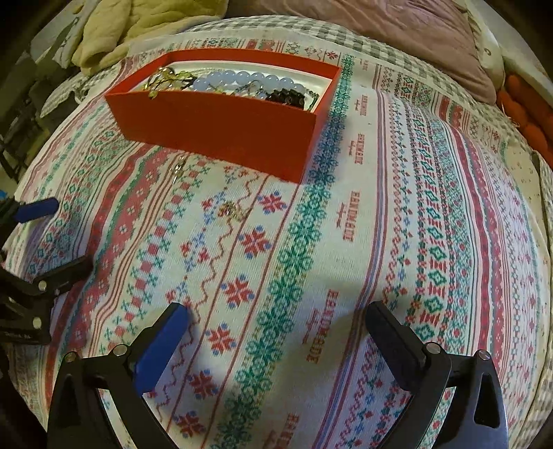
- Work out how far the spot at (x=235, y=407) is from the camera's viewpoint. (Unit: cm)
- 8.4 centimetres.
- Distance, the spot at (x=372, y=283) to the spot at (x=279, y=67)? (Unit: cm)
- 18.1 centimetres.
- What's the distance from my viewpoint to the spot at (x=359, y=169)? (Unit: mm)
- 144 millimetres.
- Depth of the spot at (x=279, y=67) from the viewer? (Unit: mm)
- 136 millimetres.
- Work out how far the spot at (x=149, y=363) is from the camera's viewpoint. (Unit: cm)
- 6.2 centimetres.
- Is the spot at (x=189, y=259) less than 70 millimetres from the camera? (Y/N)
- N.
